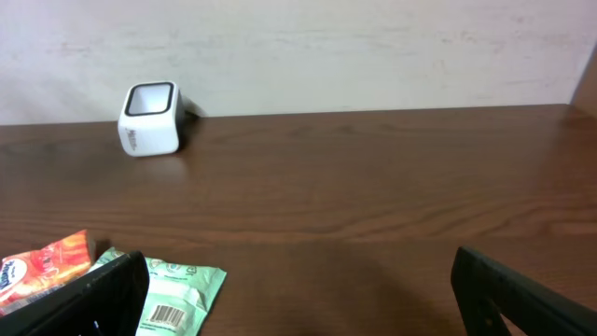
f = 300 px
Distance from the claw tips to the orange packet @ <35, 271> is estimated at 29.4cm.
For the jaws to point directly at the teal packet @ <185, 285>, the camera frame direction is down.
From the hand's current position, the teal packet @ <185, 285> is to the left.
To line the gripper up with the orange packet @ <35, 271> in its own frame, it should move 23.3cm left and 12.5cm down.
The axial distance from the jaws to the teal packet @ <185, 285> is 11.7cm.
